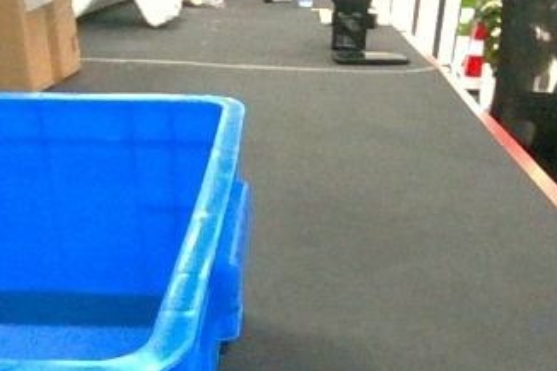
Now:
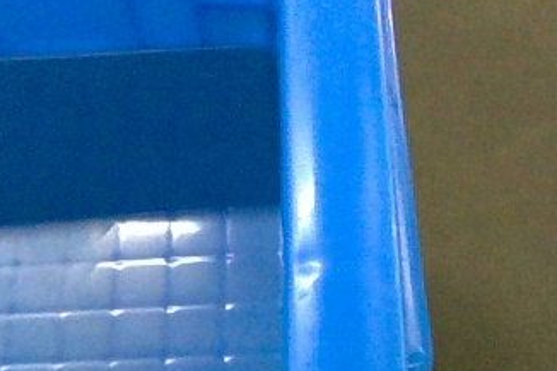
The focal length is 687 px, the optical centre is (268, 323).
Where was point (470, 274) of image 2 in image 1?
[344, 336]
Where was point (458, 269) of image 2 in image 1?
[335, 332]
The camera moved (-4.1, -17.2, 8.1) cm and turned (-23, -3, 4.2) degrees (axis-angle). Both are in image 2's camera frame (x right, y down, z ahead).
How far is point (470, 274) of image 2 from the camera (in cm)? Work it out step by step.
In image 1: (344, 336)
Lens distortion: small
Corrected for the turn = (344, 336) rotated by (23, 3, -4.2) degrees = (379, 38)
Disparity in y = 38 − 274 = -236 px
Pixels from centre = 38 − 323 = -285 px
Depth = (focal length × move down − pixels from centre × move ahead) ÷ disparity = (687 × (-17.2) − (-285) × 8.1) ÷ (-236) = (-11816.4 − (-2308.5)) ÷ (-236) = -9507.9 ÷ (-236) = 40.3 cm
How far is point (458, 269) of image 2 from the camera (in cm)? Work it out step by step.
In image 1: (335, 332)
Lens distortion: small
Corrected for the turn = (335, 332) rotated by (23, 3, -4.2) degrees = (369, 34)
Disparity in y = 34 − 269 = -235 px
Pixels from centre = 34 − 323 = -289 px
Depth = (focal length × move down − pixels from centre × move ahead) ÷ disparity = (687 × (-17.2) − (-289) × 8.1) ÷ (-235) = (-11816.4 − (-2340.9)) ÷ (-235) = -9475.5 ÷ (-235) = 40.3 cm
